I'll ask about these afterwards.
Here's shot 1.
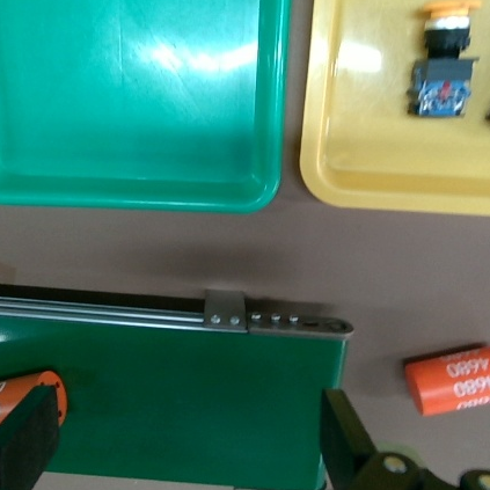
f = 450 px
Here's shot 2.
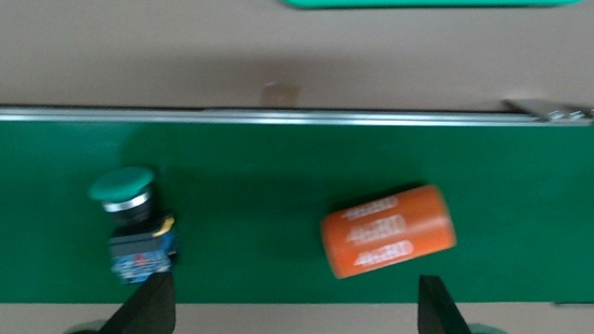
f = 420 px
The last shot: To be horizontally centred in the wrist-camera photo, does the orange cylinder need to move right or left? left
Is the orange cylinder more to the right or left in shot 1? right
